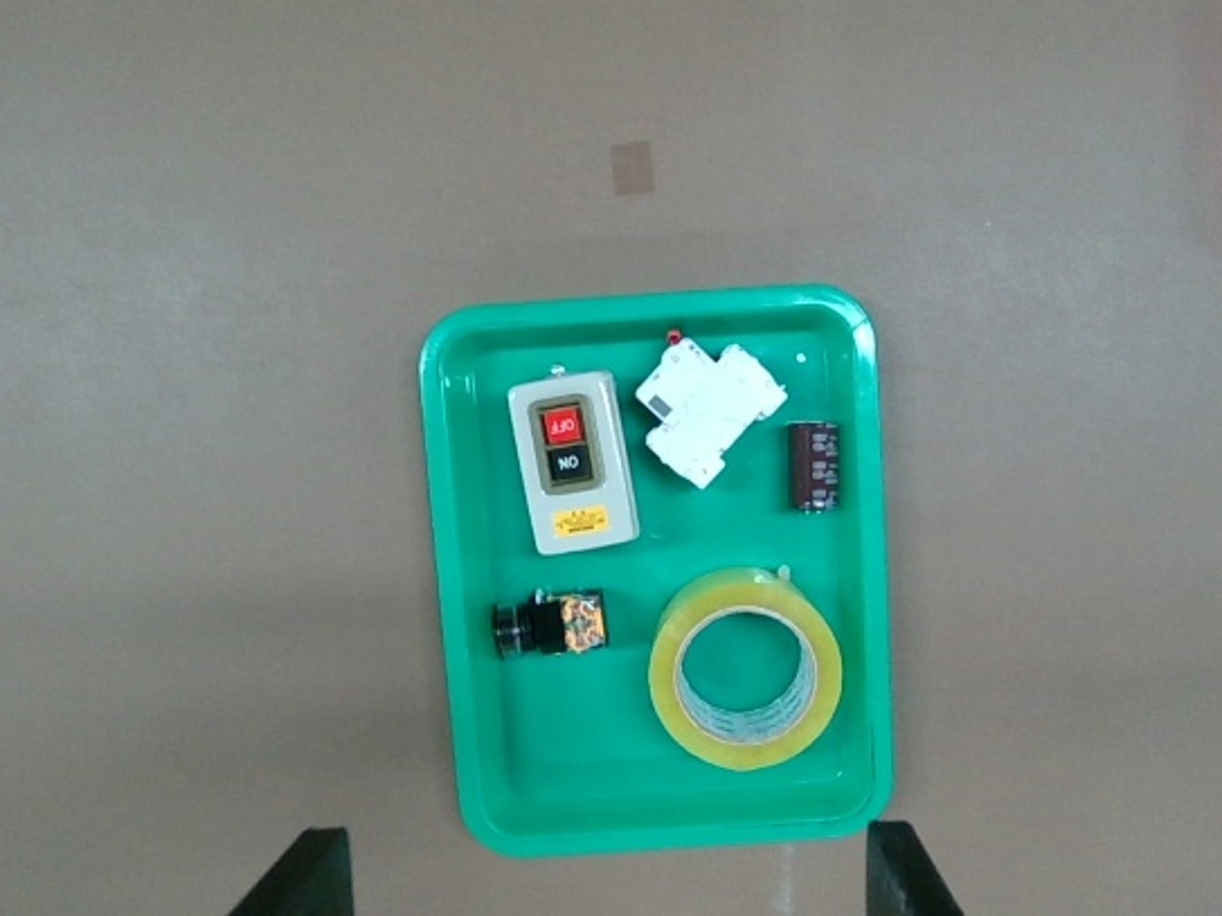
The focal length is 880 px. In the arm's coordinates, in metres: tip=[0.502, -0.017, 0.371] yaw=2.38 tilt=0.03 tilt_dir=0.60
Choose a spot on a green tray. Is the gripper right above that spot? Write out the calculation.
Green tray: at (568, 761)
Going straight down, the gripper lands at: (656, 539)
Offset right in the image ≈ -0.060 m
Offset up in the image ≈ -0.141 m
Image right, in the arm's axes = (cos(yaw), sin(yaw)) = (cos(2.38), sin(2.38)) = (-0.724, 0.690)
Image up, in the arm's axes = (-sin(yaw), cos(yaw)) = (-0.690, -0.724)
Move = offset right · image right + offset up · image up = -0.060 · (-0.724, 0.690) + (-0.141) · (-0.690, -0.724) = (0.141, 0.061) m
Target = tip + move = (0.502, -0.017) + (0.141, 0.061) = (0.643, 0.044) m
Length of the move = √(0.141² + 0.061²) = 0.154 m
Lined up (within 0.02 m)? 0.154 ≥ 0.02, so no
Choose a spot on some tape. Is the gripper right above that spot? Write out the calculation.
Tape: at (743, 739)
Going straight down, the gripper lands at: (656, 539)
Offset right in the image ≈ 0.048 m
Offset up in the image ≈ -0.112 m
Image right, in the arm's axes = (cos(yaw), sin(yaw)) = (cos(2.38), sin(2.38)) = (-0.724, 0.690)
Image up, in the arm's axes = (-sin(yaw), cos(yaw)) = (-0.690, -0.724)
Move = offset right · image right + offset up · image up = 0.048 · (-0.724, 0.690) + (-0.112) · (-0.690, -0.724) = (0.043, 0.114) m
Target = tip + move = (0.502, -0.017) + (0.043, 0.114) = (0.545, 0.097) m
Length of the move = √(0.043² + 0.114²) = 0.122 m
Lined up (within 0.02 m)? 0.122 ≥ 0.02, so no
